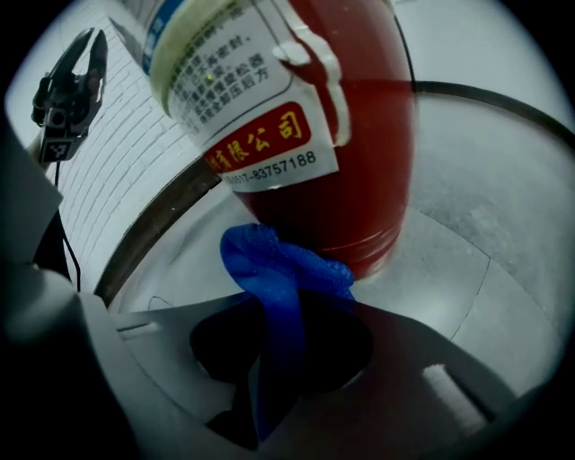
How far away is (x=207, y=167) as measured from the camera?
0.56m

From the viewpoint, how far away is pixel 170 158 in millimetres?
476

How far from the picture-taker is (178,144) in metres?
0.47

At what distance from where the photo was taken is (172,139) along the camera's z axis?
444mm

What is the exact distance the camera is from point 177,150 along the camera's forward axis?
477mm

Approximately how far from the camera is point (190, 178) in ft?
1.77

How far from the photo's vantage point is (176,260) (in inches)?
13.37

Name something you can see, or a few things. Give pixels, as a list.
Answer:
- limp cloth (269, 260)
- floor (476, 270)
